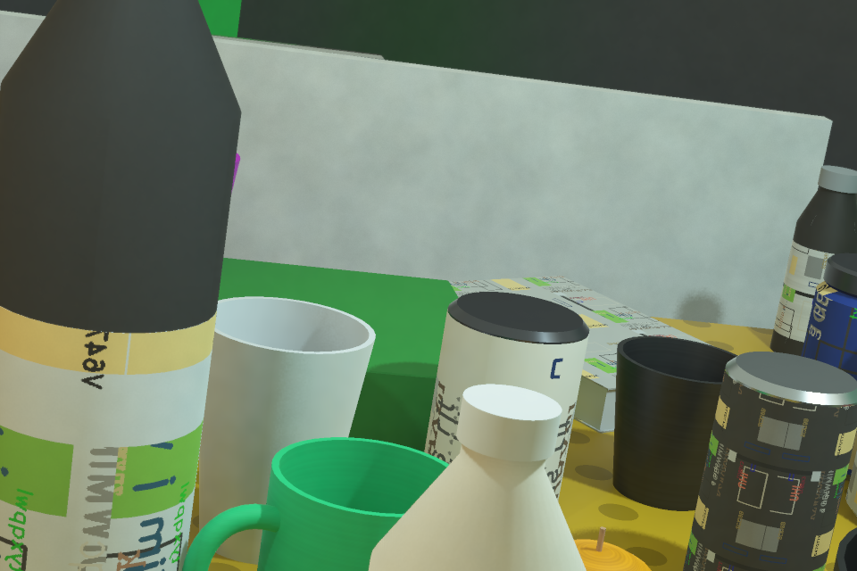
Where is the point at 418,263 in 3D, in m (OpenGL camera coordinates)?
(-0.009, 0.019, -1.493)

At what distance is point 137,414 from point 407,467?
15.0 centimetres

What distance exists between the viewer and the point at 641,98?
4.858 feet

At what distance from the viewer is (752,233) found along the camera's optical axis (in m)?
1.532

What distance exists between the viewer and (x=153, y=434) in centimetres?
64.6

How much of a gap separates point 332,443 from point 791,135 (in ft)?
2.843

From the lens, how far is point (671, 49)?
12.104 ft

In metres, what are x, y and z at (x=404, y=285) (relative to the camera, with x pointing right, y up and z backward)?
(-0.015, 0.000, -1.118)

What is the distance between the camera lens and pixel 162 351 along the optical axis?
2.090 feet

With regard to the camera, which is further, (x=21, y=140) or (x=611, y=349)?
(x=611, y=349)

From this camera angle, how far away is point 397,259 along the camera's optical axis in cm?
148.9

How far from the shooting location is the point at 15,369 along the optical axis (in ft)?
2.080

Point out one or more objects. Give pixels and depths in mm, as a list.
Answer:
- bottle (811,251): 1269 mm

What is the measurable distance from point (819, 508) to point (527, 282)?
48.3 cm

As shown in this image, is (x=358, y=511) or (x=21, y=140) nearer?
(x=21, y=140)

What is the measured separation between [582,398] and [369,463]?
0.350m

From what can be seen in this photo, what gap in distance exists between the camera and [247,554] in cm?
81.6

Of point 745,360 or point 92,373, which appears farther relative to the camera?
point 745,360
